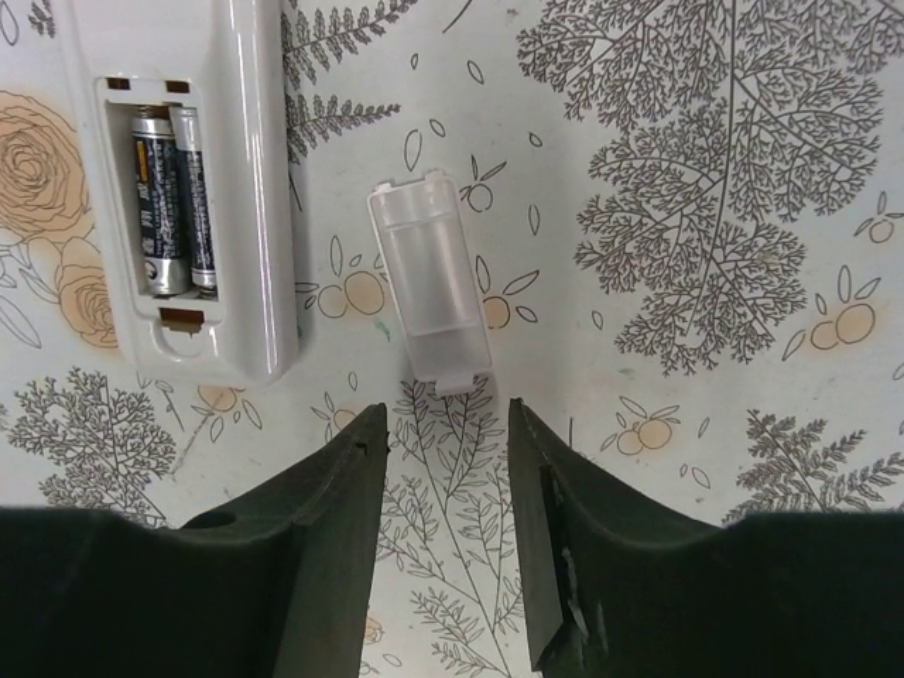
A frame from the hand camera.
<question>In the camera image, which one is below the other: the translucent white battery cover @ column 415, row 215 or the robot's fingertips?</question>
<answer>the robot's fingertips</answer>
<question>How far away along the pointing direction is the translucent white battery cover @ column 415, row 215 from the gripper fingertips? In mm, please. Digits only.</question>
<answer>39</answer>
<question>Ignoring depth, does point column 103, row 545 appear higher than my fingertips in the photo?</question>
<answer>no</answer>
